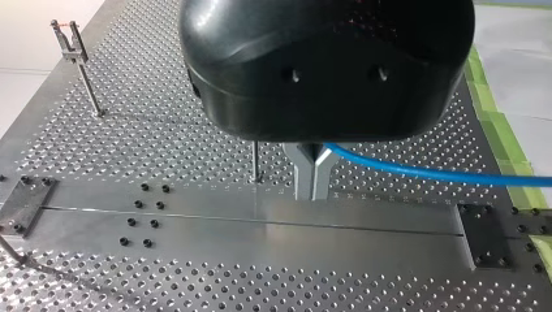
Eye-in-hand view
For the spot at <483, 220> versus the spot at <529, 85>, closer to the camera is the spot at <483, 220>.
Between the spot at <206, 154> and the spot at <473, 246>, the one lying at greater depth is the spot at <206, 154>.
Measured from the camera, the spot at <370, 155> is 24.9 inches away.
The spot at <512, 33> appears at a camera distance of 35.8 inches.
The depth of the spot at <526, 172> is 24.2 inches.
Taking depth into account, the spot at <529, 85> and the spot at <206, 154> are 25.0 inches apart.
